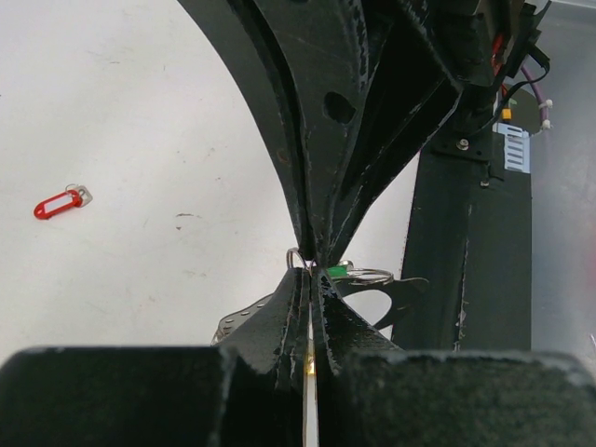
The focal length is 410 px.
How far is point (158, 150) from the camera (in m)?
0.459
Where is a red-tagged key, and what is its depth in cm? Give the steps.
Pixel: (67, 199)
Edges: (33, 213), (79, 195)
Apparent size = √((79 - 33)² + (213 - 195)²) = 49 px
Real size ≈ 4.9 cm
Distance from the camera = focal length · real size / apparent size = 410 · 4.9 / 49 = 41.0 cm
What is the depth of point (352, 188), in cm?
13.3
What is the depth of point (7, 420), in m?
0.031
